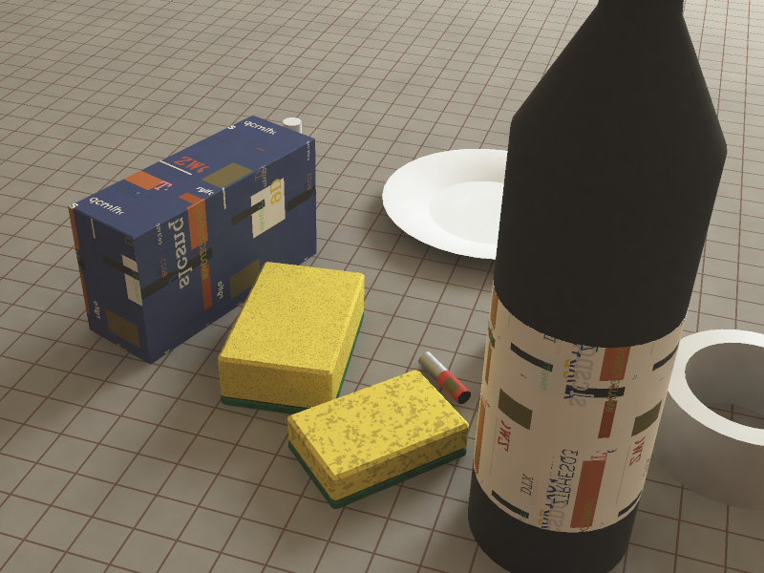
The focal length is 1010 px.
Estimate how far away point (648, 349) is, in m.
0.430
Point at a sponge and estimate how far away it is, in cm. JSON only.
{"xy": [376, 437], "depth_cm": 56.2}
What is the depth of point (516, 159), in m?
0.410
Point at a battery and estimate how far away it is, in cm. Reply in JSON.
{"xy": [444, 378], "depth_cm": 63.0}
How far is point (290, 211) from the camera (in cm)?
71.0
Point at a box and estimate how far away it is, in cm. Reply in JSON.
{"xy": [194, 234], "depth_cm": 63.4}
